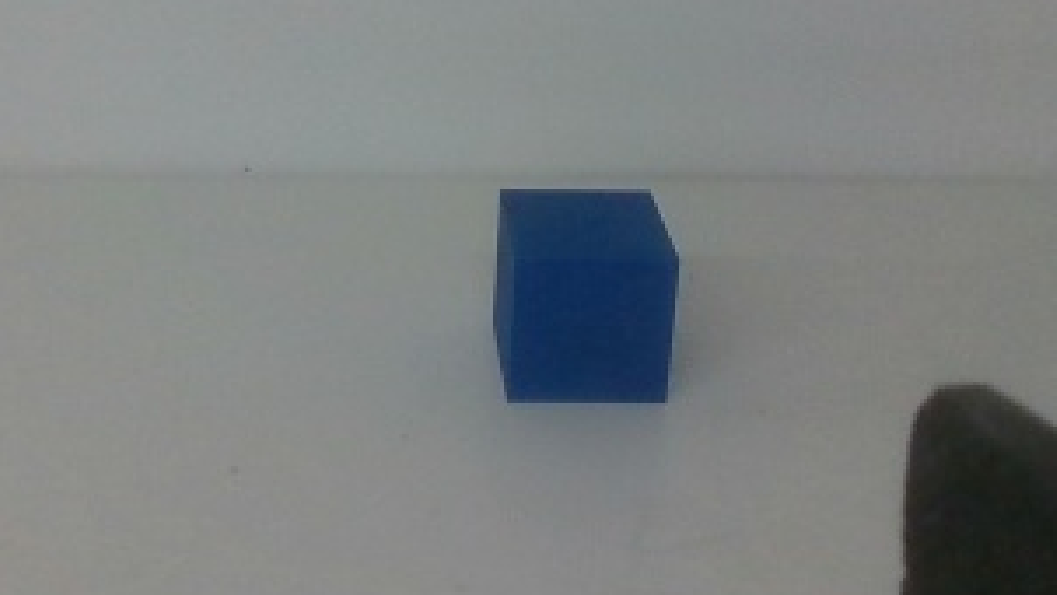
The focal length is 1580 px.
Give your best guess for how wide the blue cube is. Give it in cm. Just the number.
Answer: 5.3
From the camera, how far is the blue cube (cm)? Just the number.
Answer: 48.8
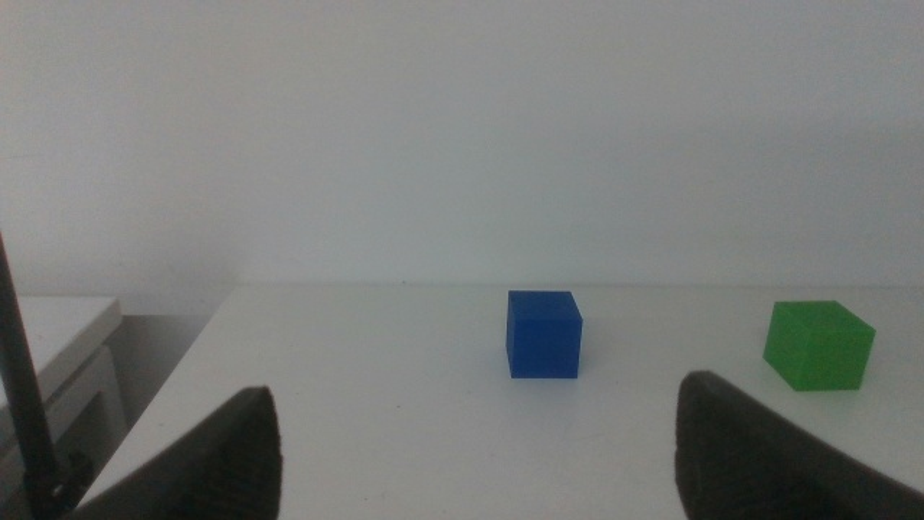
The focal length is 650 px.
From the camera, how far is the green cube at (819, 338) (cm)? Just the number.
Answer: 46.7
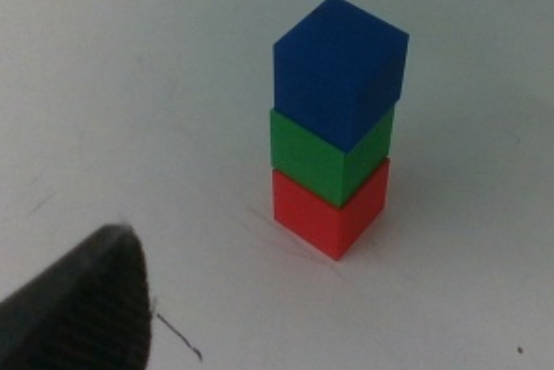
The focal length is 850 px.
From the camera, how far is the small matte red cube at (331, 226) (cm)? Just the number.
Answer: 49.0
